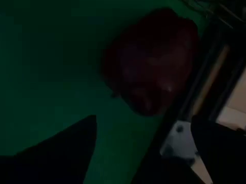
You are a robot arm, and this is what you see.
Question: Along the gripper's pointing direction, how far is the fingertip plane from the apple seen at (x=152, y=61)? Roughly is fine. Tell me briefly.
Answer: 0.04 meters from the fingertips.

Question: In the wrist camera, up or down from the end effector centerline, how far is the apple seen at (x=152, y=61)? Roughly is fine. Answer in a sentence.
Answer: Nudge it 0.03 meters up.

